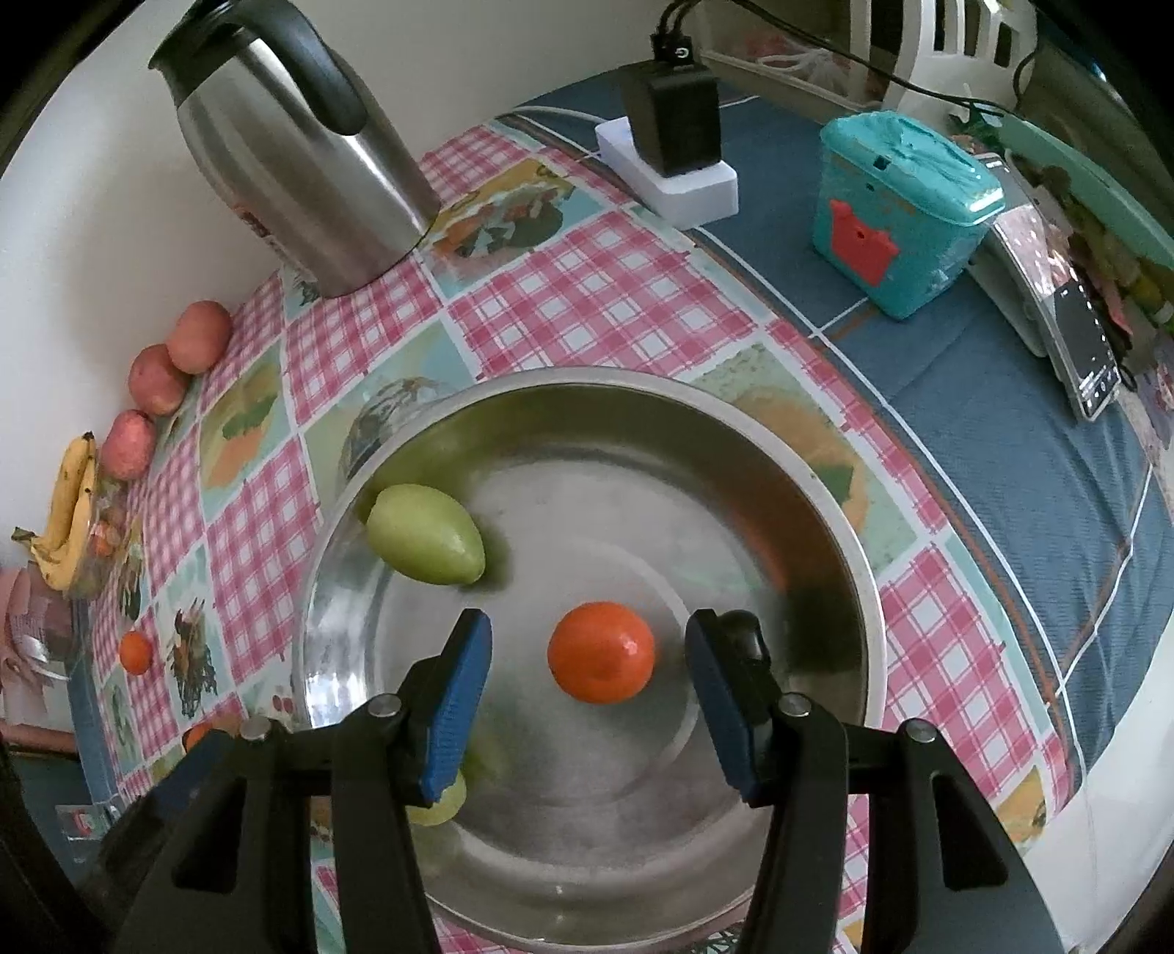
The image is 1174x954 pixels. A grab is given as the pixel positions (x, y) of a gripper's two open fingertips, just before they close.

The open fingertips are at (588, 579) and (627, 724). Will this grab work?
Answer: Yes

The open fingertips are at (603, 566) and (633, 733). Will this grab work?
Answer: Yes

